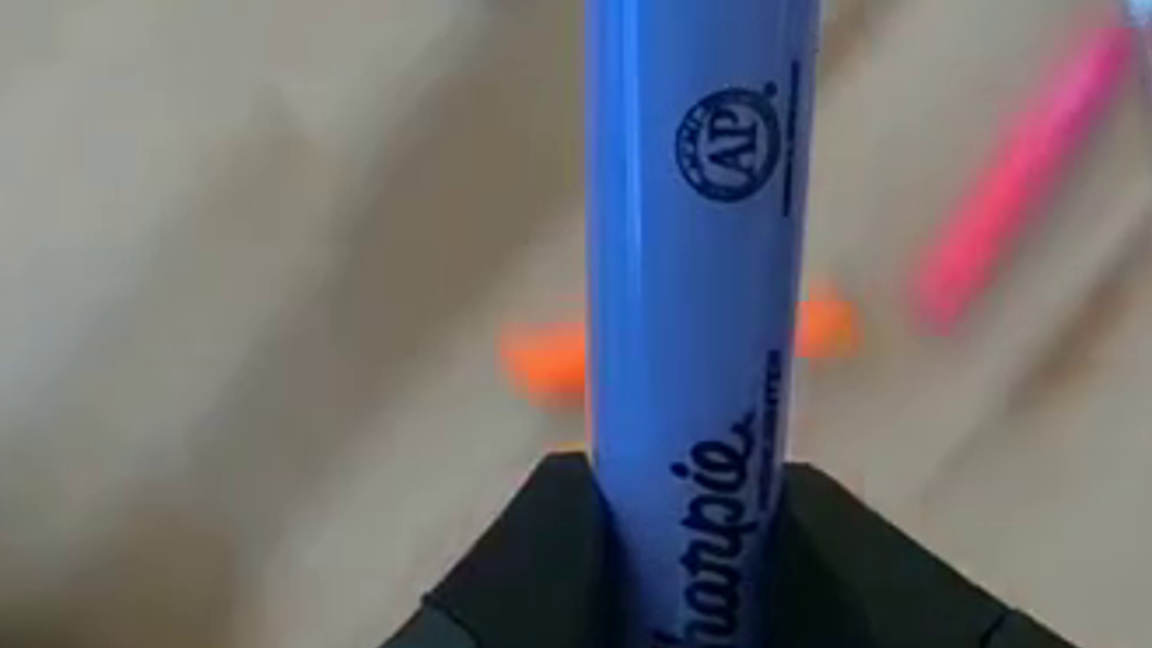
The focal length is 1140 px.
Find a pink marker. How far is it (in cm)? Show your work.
Location: (1041, 141)
Edge pixels: (921, 316), (1121, 24)
Size in the image = √((1121 - 921)² + (316 - 24)²) = 354 px
Real size ≈ 9.0 cm
Depth = focal length × real size / size in the image = 1140 × 9.0 / 354 = 29.0 cm
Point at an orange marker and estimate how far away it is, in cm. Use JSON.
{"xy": [540, 352], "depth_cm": 28.5}
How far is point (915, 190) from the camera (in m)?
0.29
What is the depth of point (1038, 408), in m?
0.31
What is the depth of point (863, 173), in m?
0.29
